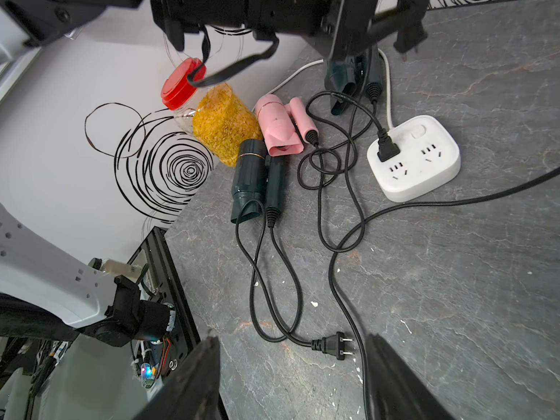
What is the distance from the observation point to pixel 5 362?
965mm

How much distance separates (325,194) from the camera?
40.4cm

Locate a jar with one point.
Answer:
(216,120)

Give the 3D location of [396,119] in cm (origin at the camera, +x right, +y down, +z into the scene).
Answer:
(18.9, -13.8, 38.3)

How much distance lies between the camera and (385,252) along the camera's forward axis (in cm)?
30.5

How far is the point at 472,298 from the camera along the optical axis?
0.233 meters

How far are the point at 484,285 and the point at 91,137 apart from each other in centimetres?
75.7

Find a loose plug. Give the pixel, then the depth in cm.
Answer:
(332,344), 28.2 cm

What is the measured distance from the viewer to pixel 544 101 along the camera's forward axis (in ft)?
0.873

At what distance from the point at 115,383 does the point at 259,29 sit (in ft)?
2.142

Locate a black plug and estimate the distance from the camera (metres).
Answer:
(407, 37), 0.220 metres

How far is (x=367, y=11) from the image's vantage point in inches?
6.67

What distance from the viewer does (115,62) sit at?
1.793 feet

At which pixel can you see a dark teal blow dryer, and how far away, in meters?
(249, 181), 0.456 meters

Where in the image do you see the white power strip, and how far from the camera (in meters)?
(413, 156), 0.305 meters

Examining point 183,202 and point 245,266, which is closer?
point 245,266

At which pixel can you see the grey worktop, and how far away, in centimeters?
(517, 256), 22.5 centimeters

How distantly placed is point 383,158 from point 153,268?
1.912ft

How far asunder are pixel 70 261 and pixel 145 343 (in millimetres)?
204

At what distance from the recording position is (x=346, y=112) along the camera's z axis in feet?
1.504

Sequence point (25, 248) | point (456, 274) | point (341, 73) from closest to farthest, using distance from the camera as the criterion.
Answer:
point (456, 274)
point (25, 248)
point (341, 73)

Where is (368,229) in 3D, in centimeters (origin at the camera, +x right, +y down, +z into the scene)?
(12.4, 2.5, 33.1)

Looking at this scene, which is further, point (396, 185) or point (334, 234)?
point (334, 234)
